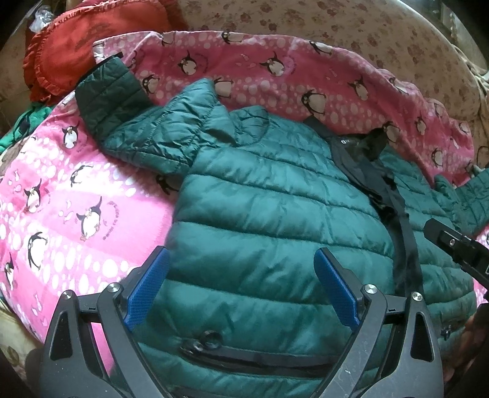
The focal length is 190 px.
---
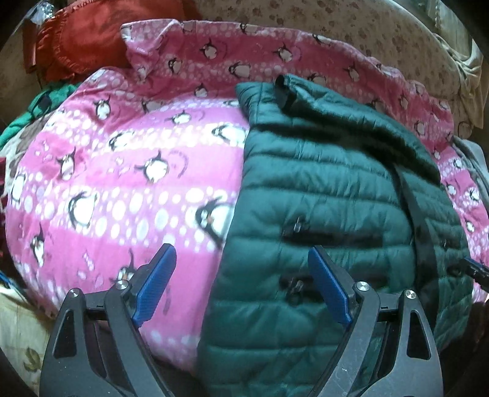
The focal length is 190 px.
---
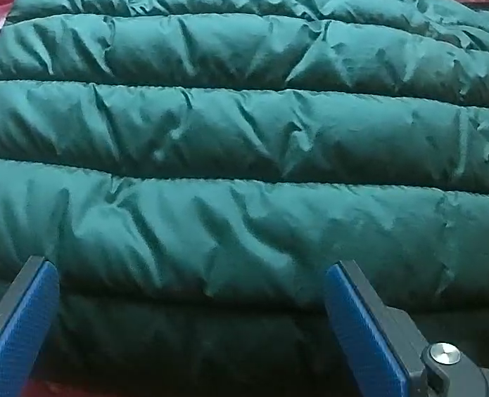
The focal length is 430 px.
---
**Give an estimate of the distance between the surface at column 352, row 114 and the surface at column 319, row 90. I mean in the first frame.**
About 3.3 in.

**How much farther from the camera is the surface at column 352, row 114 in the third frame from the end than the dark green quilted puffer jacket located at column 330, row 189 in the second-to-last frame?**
5.1 in.

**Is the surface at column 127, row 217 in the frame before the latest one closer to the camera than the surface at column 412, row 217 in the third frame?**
Nope.

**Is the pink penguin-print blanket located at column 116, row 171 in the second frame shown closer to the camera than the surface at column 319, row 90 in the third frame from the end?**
Yep.

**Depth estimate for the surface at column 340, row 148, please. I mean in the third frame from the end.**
About 10.2 in.

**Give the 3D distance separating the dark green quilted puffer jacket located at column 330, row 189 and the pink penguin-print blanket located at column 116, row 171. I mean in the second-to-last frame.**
About 10.4 in.

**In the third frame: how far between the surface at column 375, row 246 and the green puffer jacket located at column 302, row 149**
About 1.6 in.

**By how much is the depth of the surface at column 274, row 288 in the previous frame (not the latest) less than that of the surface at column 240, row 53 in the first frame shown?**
6.6 in.

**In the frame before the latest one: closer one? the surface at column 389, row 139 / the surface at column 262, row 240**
The surface at column 262, row 240.

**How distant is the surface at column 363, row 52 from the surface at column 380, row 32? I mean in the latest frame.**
About 0.7 in.

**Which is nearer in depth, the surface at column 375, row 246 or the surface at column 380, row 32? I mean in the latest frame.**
The surface at column 375, row 246.

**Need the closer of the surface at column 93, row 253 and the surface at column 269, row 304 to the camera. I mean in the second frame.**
The surface at column 269, row 304.

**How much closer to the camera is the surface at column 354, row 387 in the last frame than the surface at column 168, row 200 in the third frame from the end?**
1.8 in.

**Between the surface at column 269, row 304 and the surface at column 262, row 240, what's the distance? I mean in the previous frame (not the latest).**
About 2.0 in.

